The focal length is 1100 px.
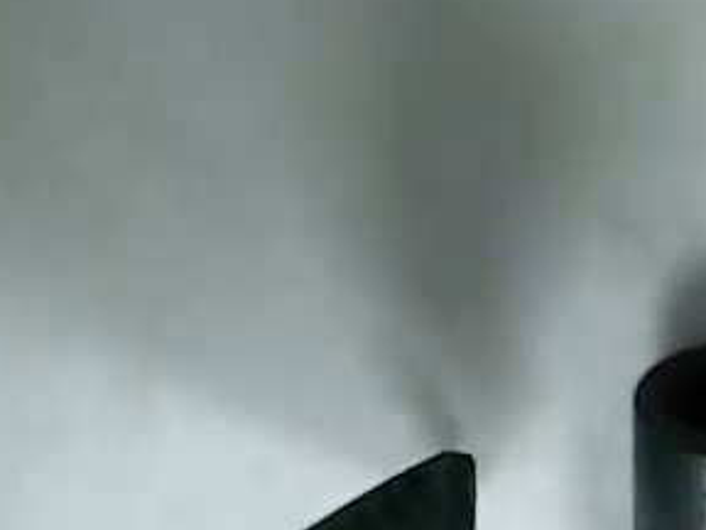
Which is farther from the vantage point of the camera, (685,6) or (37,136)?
(37,136)

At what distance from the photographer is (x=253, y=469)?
0.489ft

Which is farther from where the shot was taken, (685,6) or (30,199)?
(30,199)

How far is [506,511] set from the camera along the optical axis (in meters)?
0.142

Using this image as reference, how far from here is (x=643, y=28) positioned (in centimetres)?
10.6

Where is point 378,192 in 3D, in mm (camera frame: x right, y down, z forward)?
(3, -8, 124)

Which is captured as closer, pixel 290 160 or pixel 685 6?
pixel 685 6

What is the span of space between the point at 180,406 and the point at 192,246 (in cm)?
2.4

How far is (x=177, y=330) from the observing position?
0.465 ft

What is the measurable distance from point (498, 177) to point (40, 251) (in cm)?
5.8

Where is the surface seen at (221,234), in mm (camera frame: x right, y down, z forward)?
(-15, -3, 133)

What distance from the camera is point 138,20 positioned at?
123 mm

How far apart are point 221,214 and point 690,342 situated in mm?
56

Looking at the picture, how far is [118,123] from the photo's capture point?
5.12 inches

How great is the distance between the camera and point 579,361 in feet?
0.419

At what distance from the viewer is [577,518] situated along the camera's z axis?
0.139m

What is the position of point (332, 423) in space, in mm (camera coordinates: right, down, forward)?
(-3, 20, 142)

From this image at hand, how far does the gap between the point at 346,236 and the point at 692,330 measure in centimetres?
4.1

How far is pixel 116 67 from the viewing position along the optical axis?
127mm

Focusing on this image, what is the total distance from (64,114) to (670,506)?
0.262 feet
